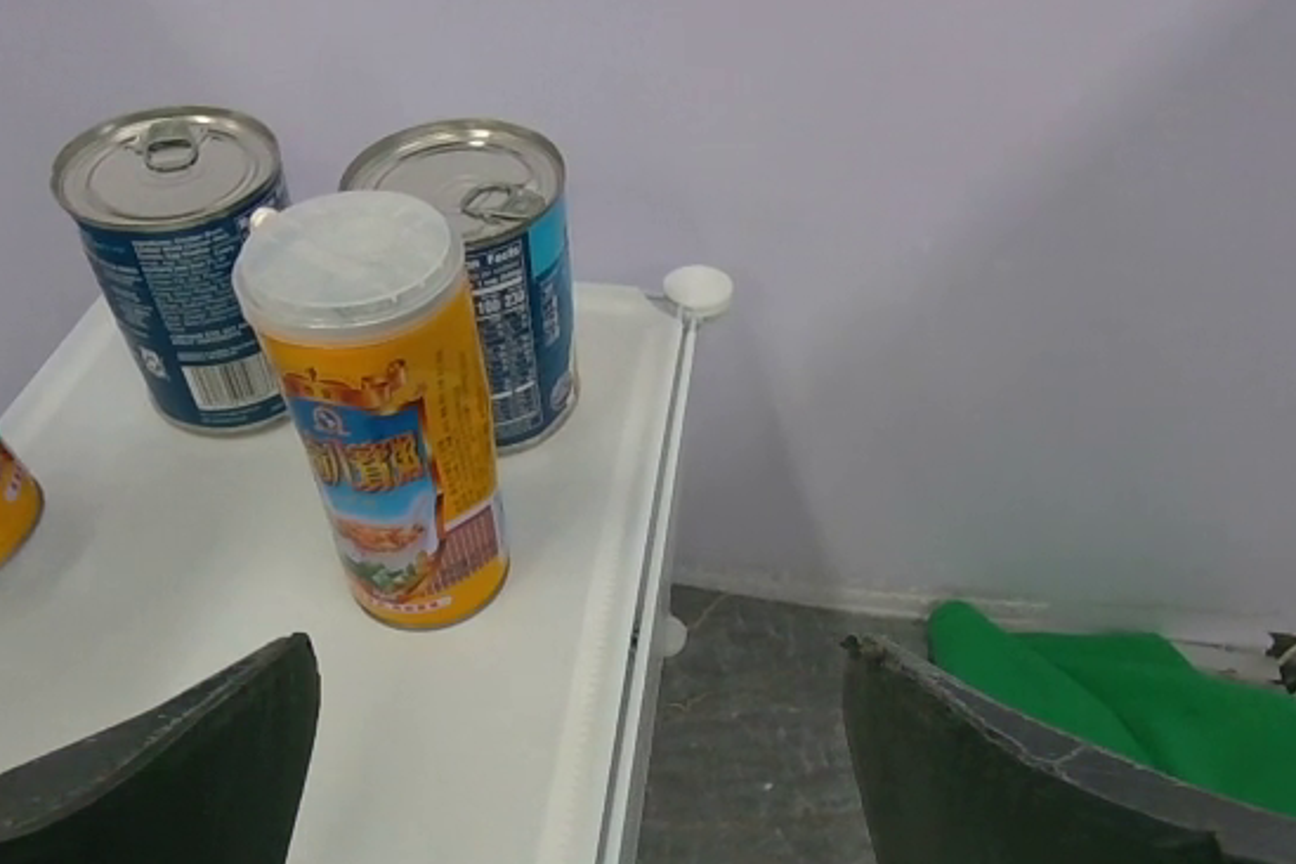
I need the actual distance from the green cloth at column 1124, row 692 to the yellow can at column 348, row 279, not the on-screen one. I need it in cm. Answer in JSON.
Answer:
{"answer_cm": 60.6}
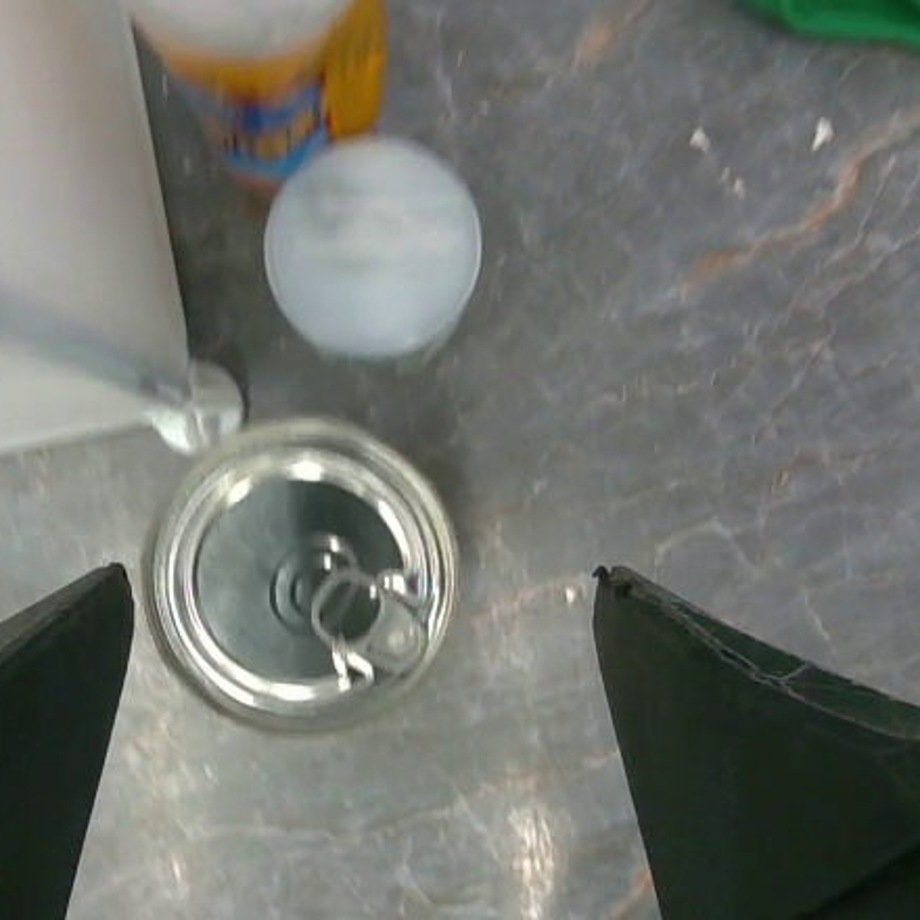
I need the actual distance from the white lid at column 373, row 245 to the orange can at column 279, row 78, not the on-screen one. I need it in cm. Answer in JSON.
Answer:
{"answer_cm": 6.2}
